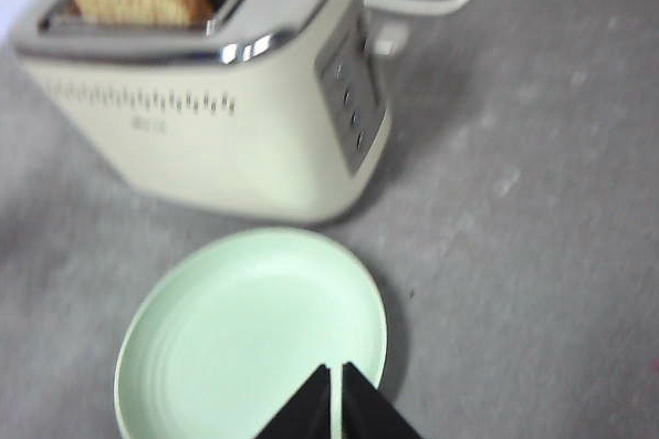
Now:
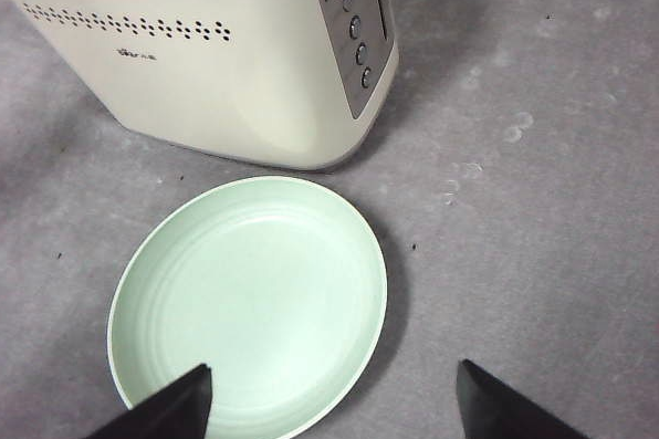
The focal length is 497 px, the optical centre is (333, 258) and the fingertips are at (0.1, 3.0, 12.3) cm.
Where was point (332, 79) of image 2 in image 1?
[329, 142]
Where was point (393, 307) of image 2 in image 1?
[393, 352]
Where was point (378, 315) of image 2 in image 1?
[379, 360]
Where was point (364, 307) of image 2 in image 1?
[365, 353]
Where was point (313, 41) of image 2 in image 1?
[310, 111]
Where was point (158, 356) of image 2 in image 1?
[163, 402]
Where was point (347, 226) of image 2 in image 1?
[347, 275]
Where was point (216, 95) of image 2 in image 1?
[221, 159]
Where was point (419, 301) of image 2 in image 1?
[419, 346]
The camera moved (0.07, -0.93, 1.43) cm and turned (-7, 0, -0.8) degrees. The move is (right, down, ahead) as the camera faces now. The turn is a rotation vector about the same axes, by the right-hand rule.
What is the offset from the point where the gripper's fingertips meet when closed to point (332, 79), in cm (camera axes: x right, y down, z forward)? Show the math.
Match in image 1: (329, 142)
Lens distortion: small
Corrected for the turn = (329, 142) rotated by (7, 0, 0.8) degrees = (331, 76)
Parallax in y = 76 − 79 = -3 px, too small to triangulate
Depth by eye ≈ 32.0 cm
Right of the camera = (x − centre x) × depth ÷ focal length = (332 − 333) × 32.0 ÷ 497 = -0.1 cm
Down from the camera = (y − centre y) × depth ÷ focal length = (79 − 258) × 32.0 ÷ 497 = -11.5 cm
Offset = (right, down, depth) − fingertips = (-0.1, -11.5, 32.0) − (0.1, 3.0, 12.3) = (-0.2, -14.5, 19.7) cm
If I closed now, would that point be between the fingertips? no
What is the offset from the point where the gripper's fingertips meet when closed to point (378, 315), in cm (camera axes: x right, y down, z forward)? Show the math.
Match in image 1: (379, 360)
Lens distortion: small
Corrected for the turn = (379, 360) rotated by (7, 0, 0.8) degrees = (377, 299)
Parallax in y = 299 − 315 = -16 px
Pixels from centre = 299 − 258 = 41 px
Depth = (focal length × move down − pixels from centre × move ahead) ÷ parallax = (497 × (-0.93) − 41 × 1.43) ÷ (-16) = (-462.21 − 58.63) ÷ (-16) = -520.84 ÷ (-16) = 32.6 cm
Right of the camera = (x − centre x) × depth ÷ focal length = (378 − 333) × 32.6 ÷ 497 = 3.0 cm
Down from the camera = (y − centre y) × depth ÷ focal length = (315 − 258) × 32.6 ÷ 497 = 3.7 cm
Offset = (right, down, depth) − fingertips = (3.0, 3.7, 32.6) − (0.1, 3.0, 12.3) = (2.9, 0.7, 20.3) cm
If I closed now, would that point be between the fingertips? no
